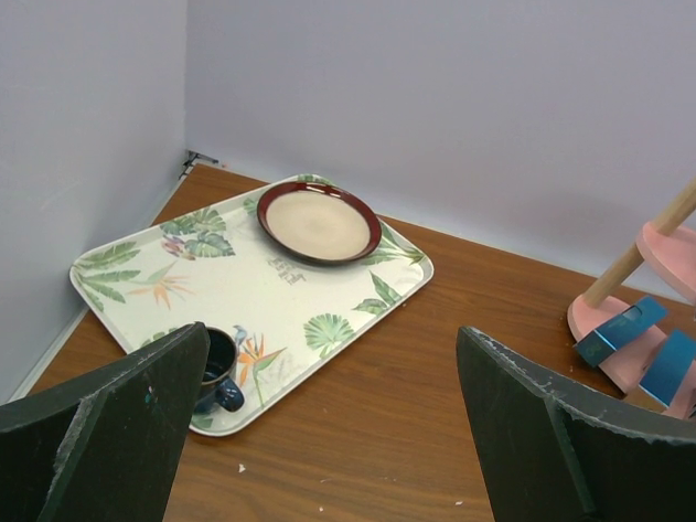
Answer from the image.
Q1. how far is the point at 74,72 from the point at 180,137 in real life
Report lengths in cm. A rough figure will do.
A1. My estimate is 34 centimetres.

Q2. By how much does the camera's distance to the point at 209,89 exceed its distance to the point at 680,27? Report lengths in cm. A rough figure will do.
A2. Something like 14 centimetres.

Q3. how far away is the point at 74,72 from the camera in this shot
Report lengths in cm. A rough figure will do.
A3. It's about 42 centimetres away.

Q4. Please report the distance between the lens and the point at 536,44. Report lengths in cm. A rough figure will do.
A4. About 62 centimetres.

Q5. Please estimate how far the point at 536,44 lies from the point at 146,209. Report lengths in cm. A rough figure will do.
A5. 63 centimetres

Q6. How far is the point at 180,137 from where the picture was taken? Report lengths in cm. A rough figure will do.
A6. About 76 centimetres from the camera.

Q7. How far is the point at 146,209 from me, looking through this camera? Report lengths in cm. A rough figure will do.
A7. That's 67 centimetres.

